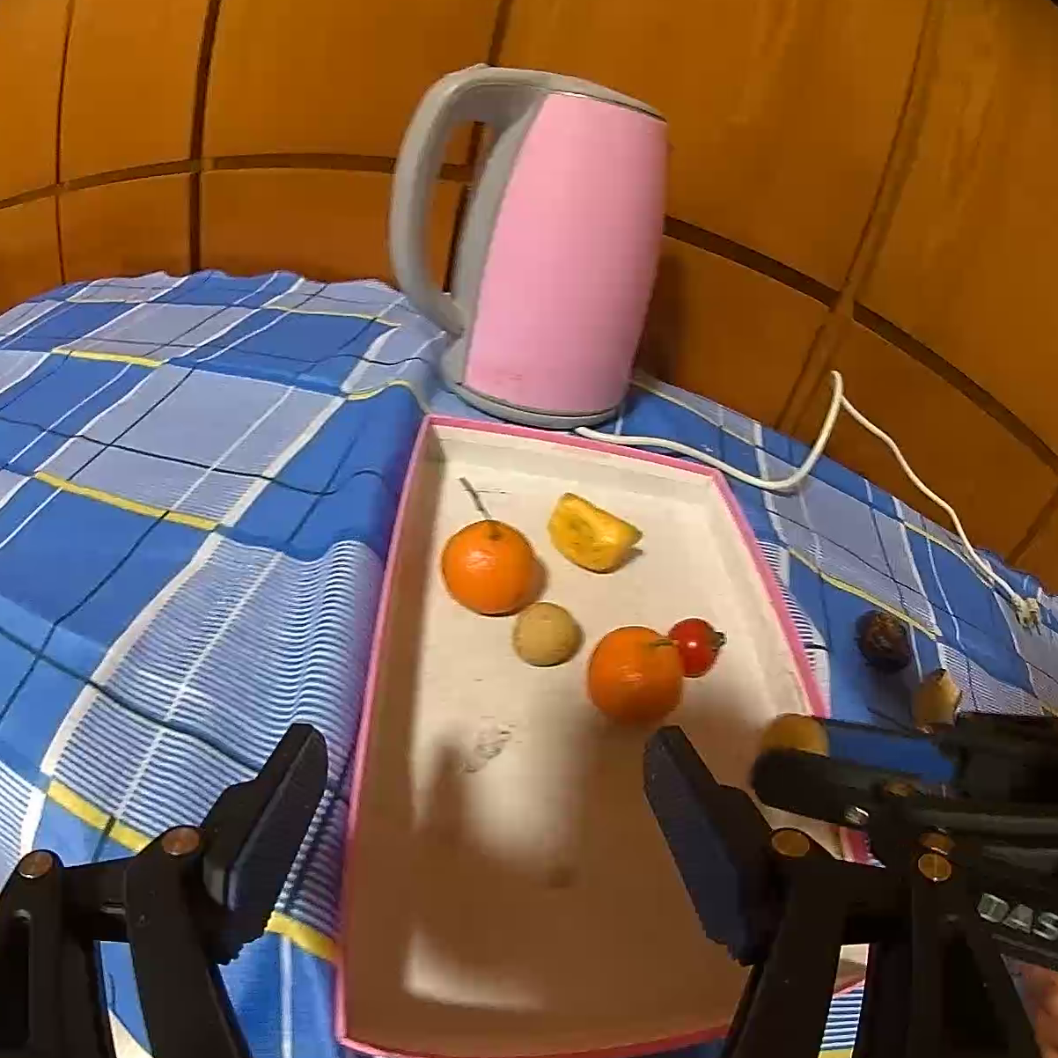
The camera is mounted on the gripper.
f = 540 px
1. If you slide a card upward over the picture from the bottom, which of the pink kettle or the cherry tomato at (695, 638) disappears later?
the pink kettle
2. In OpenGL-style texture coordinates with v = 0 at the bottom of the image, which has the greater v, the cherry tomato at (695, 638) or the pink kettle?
the pink kettle
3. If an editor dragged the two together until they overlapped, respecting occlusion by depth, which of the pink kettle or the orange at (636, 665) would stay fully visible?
the orange
